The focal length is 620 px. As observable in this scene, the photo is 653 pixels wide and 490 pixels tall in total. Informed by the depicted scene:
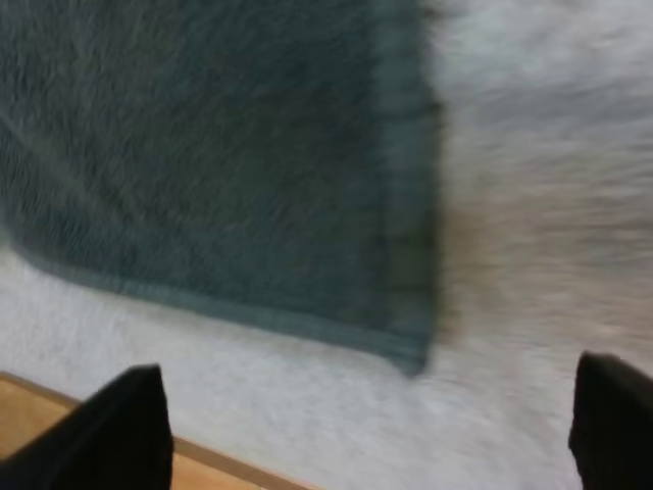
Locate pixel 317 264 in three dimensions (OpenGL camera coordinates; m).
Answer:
(-0.005, -0.003, -0.200)

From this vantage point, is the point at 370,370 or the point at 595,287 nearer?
the point at 595,287

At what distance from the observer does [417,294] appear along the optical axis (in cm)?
18.0

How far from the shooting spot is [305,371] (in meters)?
0.218

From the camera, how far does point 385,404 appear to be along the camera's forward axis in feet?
0.663

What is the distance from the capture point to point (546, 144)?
14.5 cm

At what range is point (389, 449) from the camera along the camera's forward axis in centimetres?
20.7

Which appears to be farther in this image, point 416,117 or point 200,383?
point 200,383

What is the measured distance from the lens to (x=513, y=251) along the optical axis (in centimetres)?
15.7

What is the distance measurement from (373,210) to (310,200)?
2.3cm

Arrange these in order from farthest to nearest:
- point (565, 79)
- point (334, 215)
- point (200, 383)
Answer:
point (200, 383)
point (334, 215)
point (565, 79)

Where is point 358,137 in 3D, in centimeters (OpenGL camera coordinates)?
(0.7, 3.3, -17.5)

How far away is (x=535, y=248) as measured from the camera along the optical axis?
0.153 m

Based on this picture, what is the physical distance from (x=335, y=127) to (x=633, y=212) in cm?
8.2

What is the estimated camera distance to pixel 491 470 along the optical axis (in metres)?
0.186

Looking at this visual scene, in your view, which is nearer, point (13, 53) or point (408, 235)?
point (408, 235)

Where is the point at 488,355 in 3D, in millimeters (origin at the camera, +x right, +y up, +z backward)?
(43, -28, -174)

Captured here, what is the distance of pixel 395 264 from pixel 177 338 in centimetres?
11.6

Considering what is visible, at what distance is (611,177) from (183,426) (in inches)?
8.13

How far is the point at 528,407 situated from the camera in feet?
0.569

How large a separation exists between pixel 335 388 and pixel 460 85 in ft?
0.362

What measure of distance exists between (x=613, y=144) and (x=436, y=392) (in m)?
0.089

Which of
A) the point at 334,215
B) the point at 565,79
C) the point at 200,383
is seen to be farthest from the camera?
the point at 200,383
